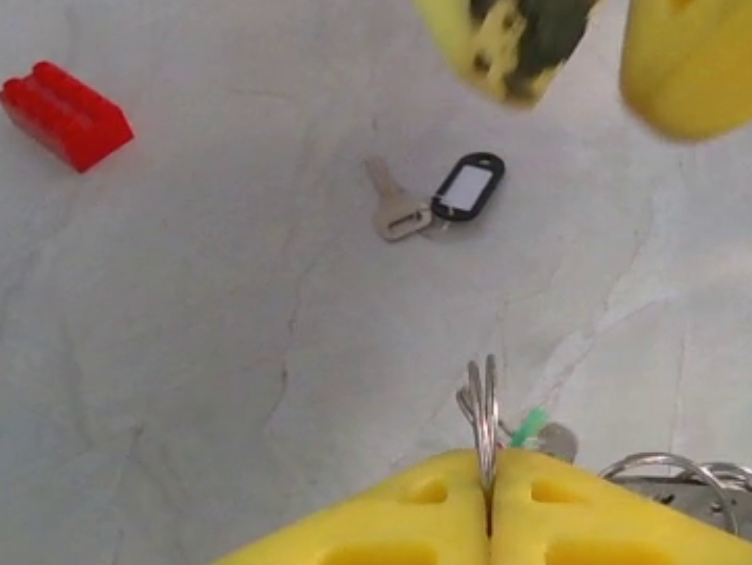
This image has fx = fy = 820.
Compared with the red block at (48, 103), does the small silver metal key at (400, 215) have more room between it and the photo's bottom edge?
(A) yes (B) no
B
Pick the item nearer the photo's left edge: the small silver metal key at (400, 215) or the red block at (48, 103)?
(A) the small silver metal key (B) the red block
B
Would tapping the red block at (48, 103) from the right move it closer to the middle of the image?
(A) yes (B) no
B
